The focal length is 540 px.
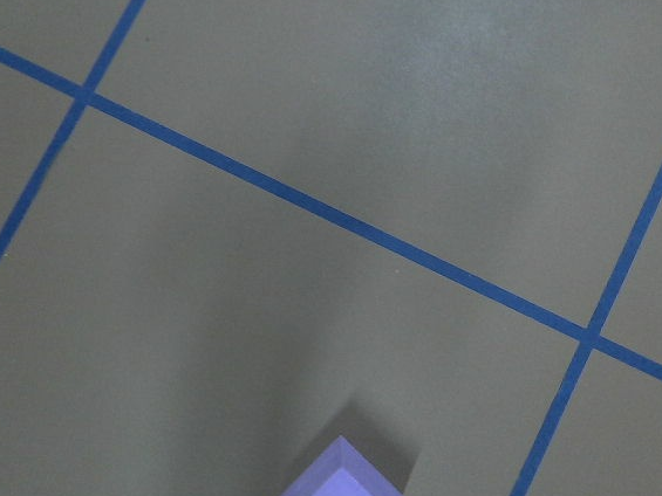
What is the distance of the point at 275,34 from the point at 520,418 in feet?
1.060

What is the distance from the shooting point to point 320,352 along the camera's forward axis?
377 mm

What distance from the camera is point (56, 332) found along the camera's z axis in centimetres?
37.7

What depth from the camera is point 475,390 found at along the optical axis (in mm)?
377

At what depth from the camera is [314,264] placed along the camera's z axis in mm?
380

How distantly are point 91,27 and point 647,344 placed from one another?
0.457 meters

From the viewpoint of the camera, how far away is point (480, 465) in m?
0.374

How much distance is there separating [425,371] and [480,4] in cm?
26.9

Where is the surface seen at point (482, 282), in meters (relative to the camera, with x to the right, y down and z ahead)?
(0.106, 0.024, 0.380)

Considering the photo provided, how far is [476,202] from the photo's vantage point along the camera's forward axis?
15.07 inches

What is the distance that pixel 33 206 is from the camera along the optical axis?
382mm

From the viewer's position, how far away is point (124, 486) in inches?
14.65

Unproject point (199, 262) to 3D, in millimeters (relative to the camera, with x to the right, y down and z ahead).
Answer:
(-92, 10, 380)

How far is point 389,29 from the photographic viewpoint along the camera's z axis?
1.277ft

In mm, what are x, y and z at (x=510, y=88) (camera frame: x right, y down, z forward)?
(130, -116, 387)

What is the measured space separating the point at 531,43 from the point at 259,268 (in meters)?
0.255

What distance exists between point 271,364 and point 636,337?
0.257m

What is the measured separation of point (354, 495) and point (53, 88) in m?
0.342
